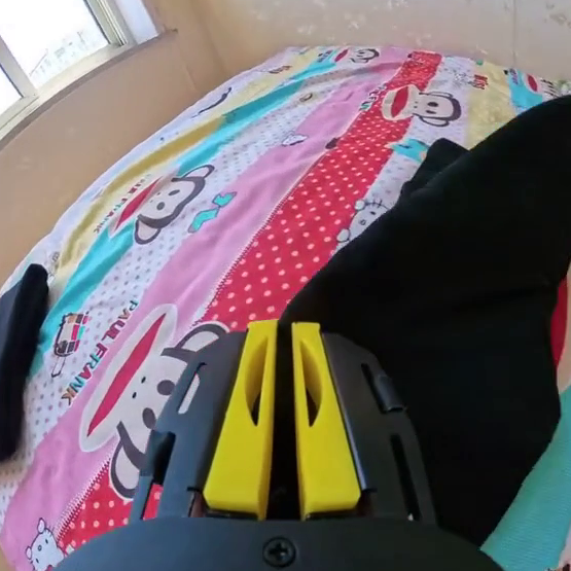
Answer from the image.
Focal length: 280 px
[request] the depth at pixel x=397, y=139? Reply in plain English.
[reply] The distance from the camera to pixel x=397, y=139 comes out to 574 millimetres.
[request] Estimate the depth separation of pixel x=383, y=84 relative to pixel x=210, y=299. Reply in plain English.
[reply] The depth gap between pixel x=210, y=299 and the farther pixel x=383, y=84 is 377 millimetres.
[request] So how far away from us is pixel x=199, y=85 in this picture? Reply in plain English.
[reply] The z-distance from the camera to pixel x=199, y=85 is 1557 millimetres.
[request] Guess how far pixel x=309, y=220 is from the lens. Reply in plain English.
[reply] Pixel x=309, y=220 appears at a camera distance of 466 millimetres.
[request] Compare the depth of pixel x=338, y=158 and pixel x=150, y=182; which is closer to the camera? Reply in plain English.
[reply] Of pixel x=338, y=158 and pixel x=150, y=182, the camera is closer to pixel x=338, y=158.
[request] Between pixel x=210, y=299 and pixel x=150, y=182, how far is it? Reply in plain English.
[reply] The real-world distance between pixel x=150, y=182 and pixel x=210, y=299 is approximately 487 millimetres.
